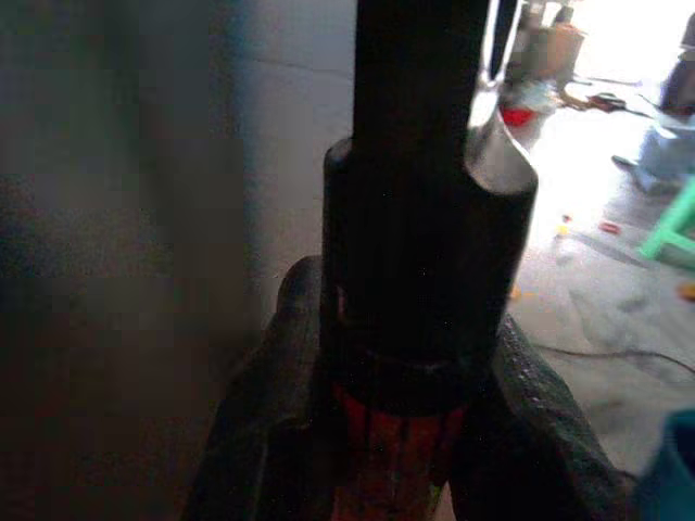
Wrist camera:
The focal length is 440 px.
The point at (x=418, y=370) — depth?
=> 5.9 cm
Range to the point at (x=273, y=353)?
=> 6.6 cm
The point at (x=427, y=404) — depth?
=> 6.1 cm
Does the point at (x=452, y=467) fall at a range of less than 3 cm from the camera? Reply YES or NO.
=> NO
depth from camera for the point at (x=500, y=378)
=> 6.3 cm
